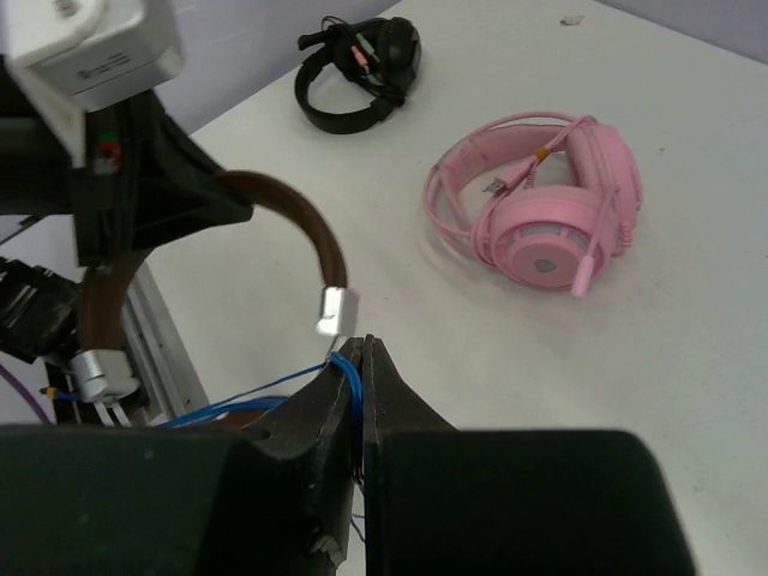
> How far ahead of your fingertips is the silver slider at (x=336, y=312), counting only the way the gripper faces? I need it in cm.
6.8 centimetres
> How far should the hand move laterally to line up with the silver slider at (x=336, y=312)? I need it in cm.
1.9 centimetres left
